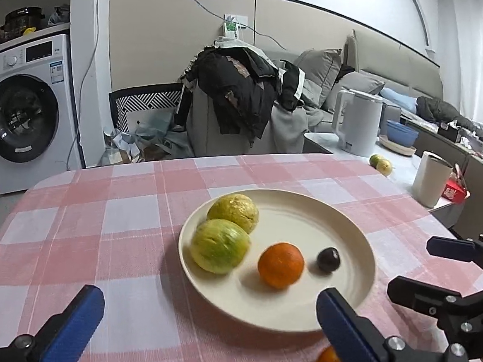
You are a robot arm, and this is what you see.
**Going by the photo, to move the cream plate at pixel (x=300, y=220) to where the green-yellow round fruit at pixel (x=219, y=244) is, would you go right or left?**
left

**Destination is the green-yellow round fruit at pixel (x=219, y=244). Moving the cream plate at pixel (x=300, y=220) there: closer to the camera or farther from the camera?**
closer

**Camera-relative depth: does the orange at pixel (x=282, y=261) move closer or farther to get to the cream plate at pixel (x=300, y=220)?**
farther

